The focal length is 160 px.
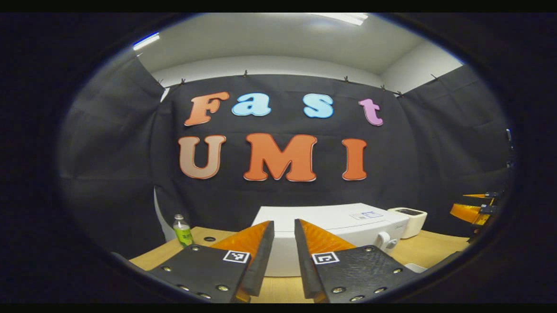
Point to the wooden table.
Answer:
[432,248]

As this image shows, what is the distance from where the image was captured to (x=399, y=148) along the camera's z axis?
2.280ft

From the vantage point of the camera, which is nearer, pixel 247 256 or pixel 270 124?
pixel 247 256

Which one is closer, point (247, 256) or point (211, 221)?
point (247, 256)

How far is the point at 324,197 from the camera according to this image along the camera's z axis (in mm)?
716

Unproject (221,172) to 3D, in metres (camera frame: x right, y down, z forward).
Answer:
(-0.283, 0.089, 0.710)

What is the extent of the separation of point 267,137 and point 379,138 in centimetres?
64.2

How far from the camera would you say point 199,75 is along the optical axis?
105.0 cm

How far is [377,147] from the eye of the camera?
0.730m

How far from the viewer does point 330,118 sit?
2.457 ft

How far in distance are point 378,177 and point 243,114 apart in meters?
0.810

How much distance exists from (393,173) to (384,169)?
66mm

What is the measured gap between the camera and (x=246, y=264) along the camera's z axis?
0.069 metres

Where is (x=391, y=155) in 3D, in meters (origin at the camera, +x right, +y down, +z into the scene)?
(0.645, -0.013, 0.698)

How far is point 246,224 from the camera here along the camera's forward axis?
707 mm

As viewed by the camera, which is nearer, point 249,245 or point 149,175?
point 249,245

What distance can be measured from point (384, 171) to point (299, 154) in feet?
1.610

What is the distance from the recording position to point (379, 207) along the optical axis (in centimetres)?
63.6
